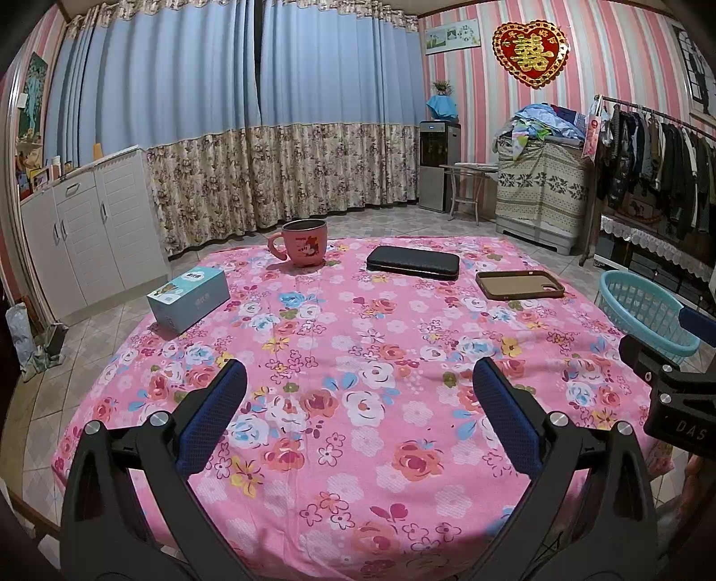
The spot at (x=342, y=100) is farther from the camera than the spot at (x=136, y=410) by 2.1 m.
Taking depth into account, the spot at (x=373, y=232) and the spot at (x=487, y=62) are 2.3 m apart.
Along the camera's viewing axis, the spot at (x=495, y=140) is 2.0 m out.
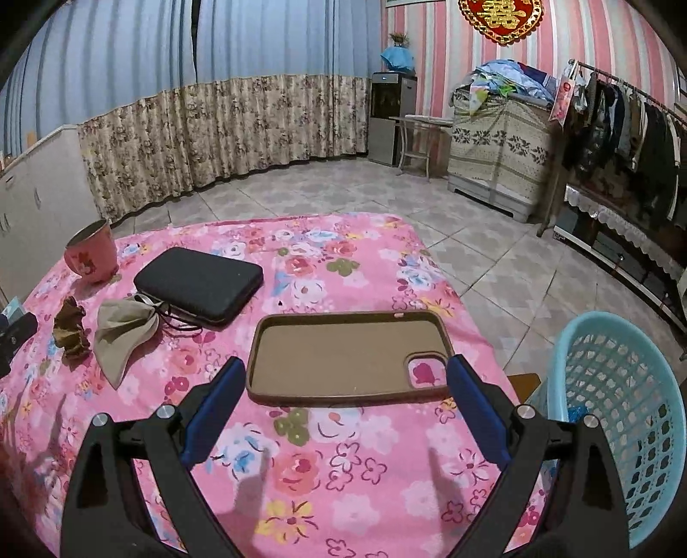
Taking depth into account, the spot at (x=138, y=159) and the spot at (x=437, y=501) are 2.4 m apart.
Along the camera's viewing axis, the spot at (x=434, y=121) is 1.9 m out.
